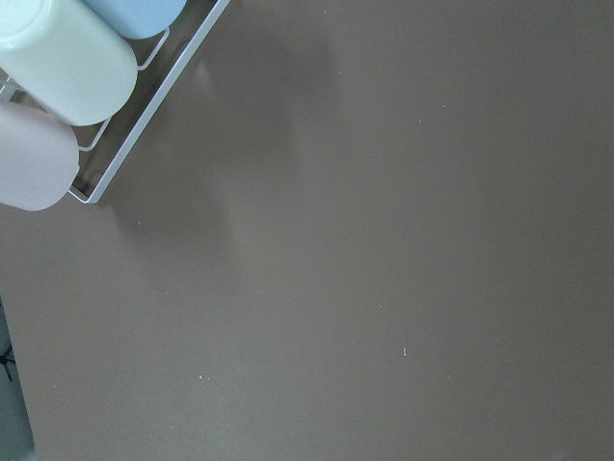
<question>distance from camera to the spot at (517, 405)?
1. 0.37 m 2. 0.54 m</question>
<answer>1.</answer>
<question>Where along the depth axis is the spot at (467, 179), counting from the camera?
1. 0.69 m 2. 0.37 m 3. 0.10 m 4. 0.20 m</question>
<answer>2.</answer>
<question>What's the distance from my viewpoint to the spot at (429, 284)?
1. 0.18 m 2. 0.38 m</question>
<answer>2.</answer>
